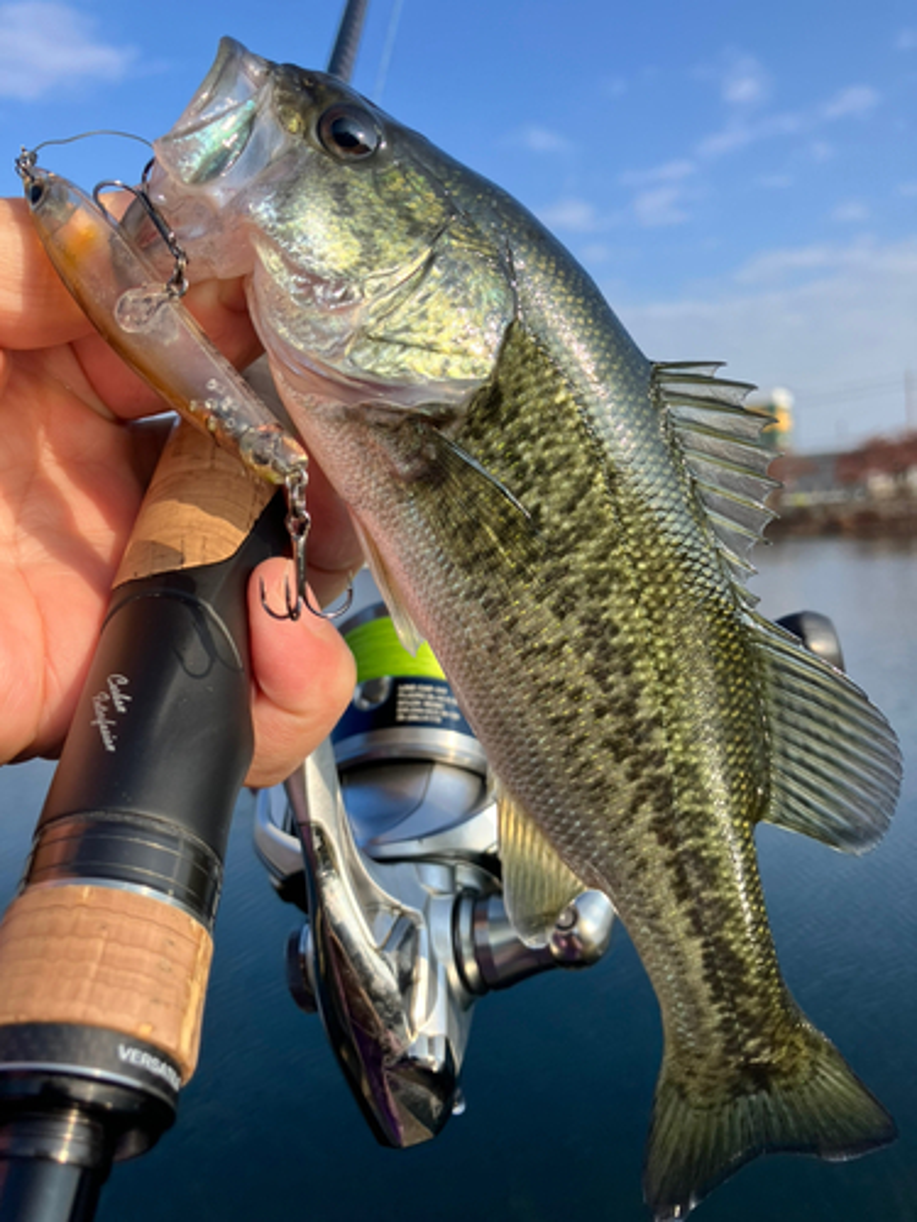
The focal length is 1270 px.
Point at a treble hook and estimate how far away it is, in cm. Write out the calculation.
Pixel: (299, 556)
Edges: (294, 470), (297, 619)
Span in the image = sqrt((297 - 294)^2 + (619 - 470)^2) = 149 px
Real span: about 2.4 cm
Depth = focal length * real span / span in the image = 1270 * 2.4 / 149 = 20.5 cm
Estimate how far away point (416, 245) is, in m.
0.23
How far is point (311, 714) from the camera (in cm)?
22.8
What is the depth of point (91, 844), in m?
0.17
